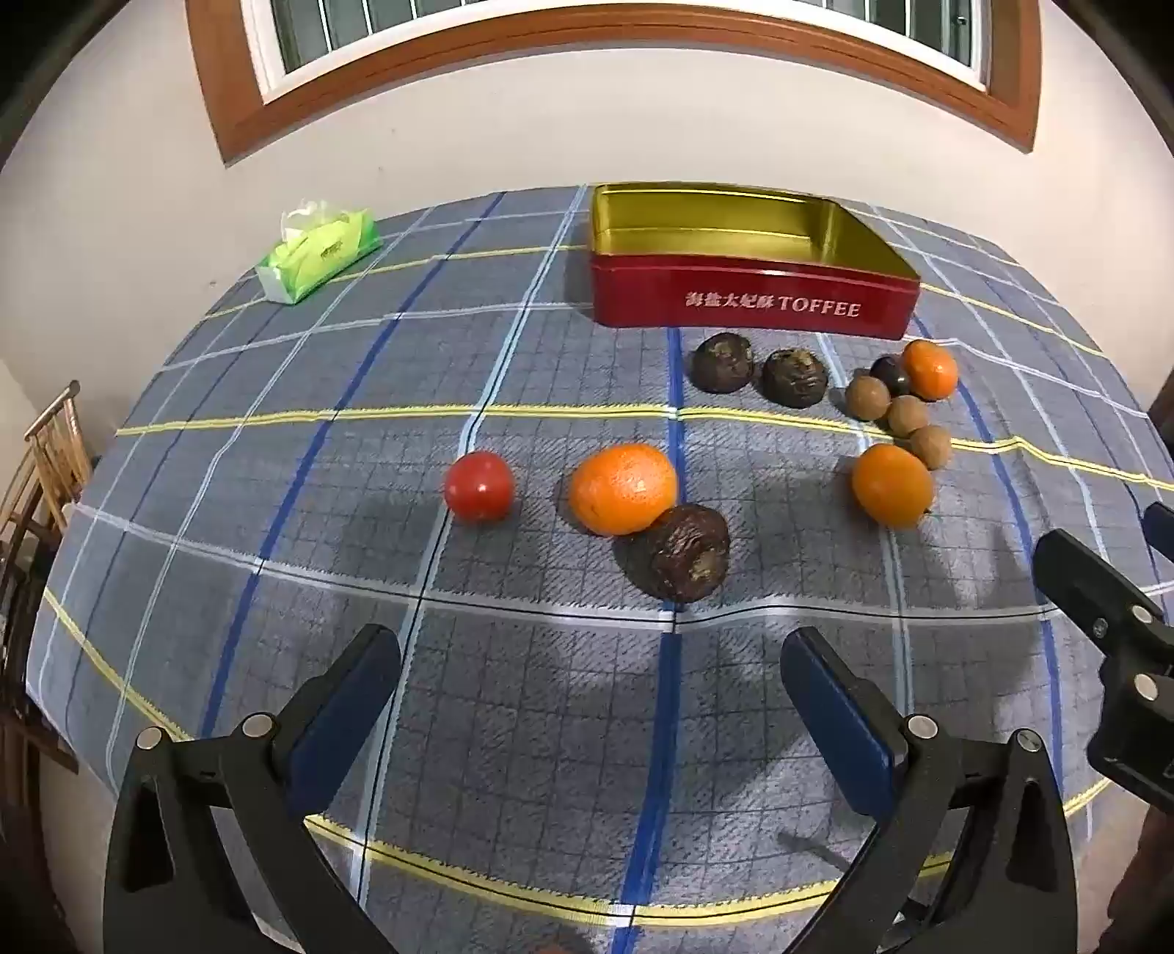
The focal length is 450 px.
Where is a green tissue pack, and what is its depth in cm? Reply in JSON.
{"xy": [323, 240], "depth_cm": 36.5}
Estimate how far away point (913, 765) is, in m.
0.052
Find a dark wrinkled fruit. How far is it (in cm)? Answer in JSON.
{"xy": [723, 362], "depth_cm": 22.1}
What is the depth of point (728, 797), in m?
0.120
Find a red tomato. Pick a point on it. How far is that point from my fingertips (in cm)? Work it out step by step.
Where the fingertips would meet: pixel (588, 614), depth ≈ 13.1 cm
Red tomato: pixel (478, 481), depth ≈ 17.9 cm
Ahead = object depth − fingertip depth = 17.9 − 13.1 = 4.8 cm
Right of the fingertips ≈ -4.4 cm
Down from the fingertips ≈ -4.1 cm
Straight-line distance = √(ahead² + right² + down²) = √(4.8² + (-4.4)² + (-4.1)²) = 7.7 cm
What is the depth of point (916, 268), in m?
0.337
